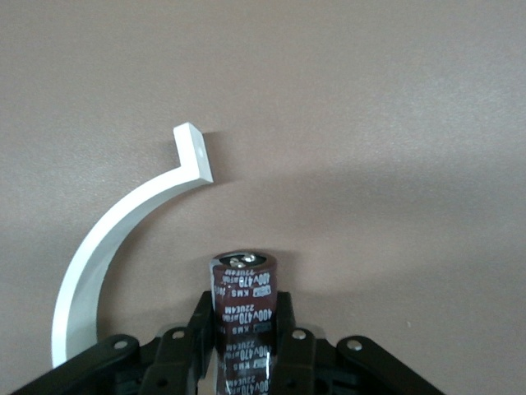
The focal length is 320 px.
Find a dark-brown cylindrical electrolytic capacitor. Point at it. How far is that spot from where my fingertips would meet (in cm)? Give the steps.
Where the fingertips would meet: at (245, 321), depth ~ 16.4 cm
Dark-brown cylindrical electrolytic capacitor: at (243, 275), depth ~ 13.0 cm
Ahead = object depth - fingertip depth = 13.0 - 16.4 = -3.4 cm
Right of the fingertips ~ 0.1 cm
Down from the fingertips ~ -3.2 cm
Straight-line distance = sqrt(ahead**2 + right**2 + down**2) = sqrt((-3.4)**2 + 0.1**2 + (-3.2)**2) = 4.7 cm
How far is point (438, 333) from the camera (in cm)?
16.2
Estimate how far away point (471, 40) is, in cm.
15.6
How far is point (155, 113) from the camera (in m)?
0.159
